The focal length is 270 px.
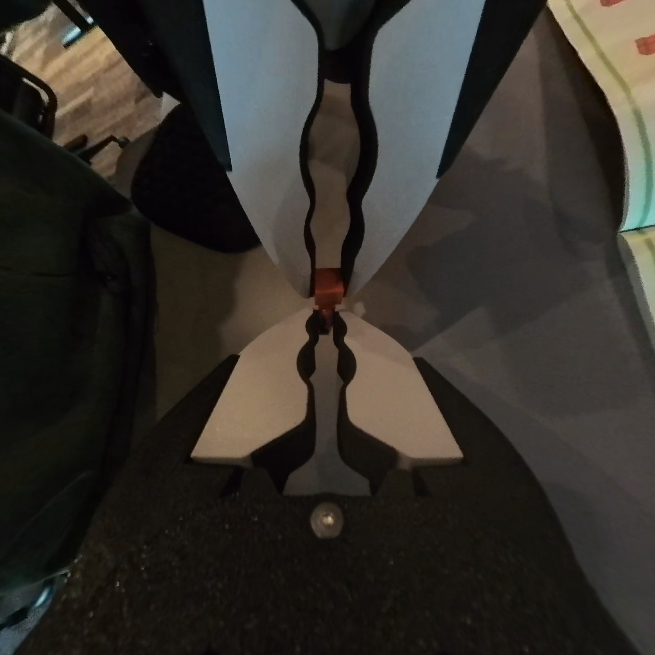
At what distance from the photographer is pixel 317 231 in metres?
0.205

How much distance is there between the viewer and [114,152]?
1705 mm

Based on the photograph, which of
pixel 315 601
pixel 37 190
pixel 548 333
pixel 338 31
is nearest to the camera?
pixel 315 601

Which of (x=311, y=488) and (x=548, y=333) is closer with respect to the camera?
(x=548, y=333)

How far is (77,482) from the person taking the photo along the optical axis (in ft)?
0.625

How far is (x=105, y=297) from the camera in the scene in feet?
0.730

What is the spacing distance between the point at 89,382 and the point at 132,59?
1.198 m

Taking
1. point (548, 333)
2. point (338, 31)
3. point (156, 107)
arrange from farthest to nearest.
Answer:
1. point (156, 107)
2. point (548, 333)
3. point (338, 31)

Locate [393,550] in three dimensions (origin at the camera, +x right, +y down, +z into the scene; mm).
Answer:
(11, 37, 46)

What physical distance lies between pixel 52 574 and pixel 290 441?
0.306 m

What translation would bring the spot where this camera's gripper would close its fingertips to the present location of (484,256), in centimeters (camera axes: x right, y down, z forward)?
(9.1, -3.3, 1.5)

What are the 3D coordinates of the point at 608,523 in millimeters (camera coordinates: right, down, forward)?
(122, 85, 119)

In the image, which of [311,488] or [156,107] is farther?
[156,107]

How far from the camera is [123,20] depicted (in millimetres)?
763

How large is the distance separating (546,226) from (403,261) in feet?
0.253

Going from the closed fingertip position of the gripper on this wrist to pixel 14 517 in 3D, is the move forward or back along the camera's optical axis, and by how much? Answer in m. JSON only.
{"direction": "forward", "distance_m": 0.019}

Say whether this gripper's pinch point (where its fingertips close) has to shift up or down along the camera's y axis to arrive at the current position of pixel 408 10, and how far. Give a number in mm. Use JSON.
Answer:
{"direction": "up", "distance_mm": 66}

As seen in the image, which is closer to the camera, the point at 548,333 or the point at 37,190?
the point at 548,333

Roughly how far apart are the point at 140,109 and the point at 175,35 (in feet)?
7.513

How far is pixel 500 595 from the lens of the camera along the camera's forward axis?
0.041 meters

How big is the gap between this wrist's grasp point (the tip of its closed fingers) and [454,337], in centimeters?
7.4

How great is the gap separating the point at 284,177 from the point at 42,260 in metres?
0.215

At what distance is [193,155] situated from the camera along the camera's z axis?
0.246m

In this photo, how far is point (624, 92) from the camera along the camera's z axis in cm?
12.9

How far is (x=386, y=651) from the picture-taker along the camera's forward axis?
0.037 metres

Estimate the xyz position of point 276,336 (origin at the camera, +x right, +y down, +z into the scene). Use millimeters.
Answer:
(-19, 3, 105)

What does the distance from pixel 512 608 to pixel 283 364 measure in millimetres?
72
